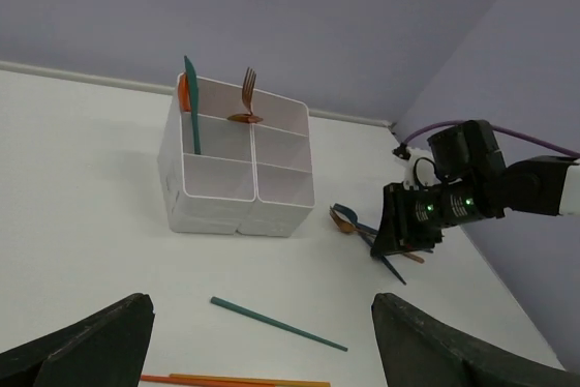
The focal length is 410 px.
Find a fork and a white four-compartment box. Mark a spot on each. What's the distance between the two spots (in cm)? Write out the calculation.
Fork: at (248, 118), depth ≈ 51.6 cm
White four-compartment box: at (248, 185), depth ≈ 51.5 cm
Gap in the image plane ≈ 8.6 cm
Depth gap = 51.6 − 51.5 = 0.1 cm
Straight-line distance = √(gap in the image plane² + depth gap²) = √(8.6² + 0.1²) = 8.6 cm
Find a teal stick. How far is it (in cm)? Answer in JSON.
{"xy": [216, 300], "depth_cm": 47.6}
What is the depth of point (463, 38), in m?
0.879
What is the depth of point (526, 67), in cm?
77.9
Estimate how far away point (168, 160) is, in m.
0.521
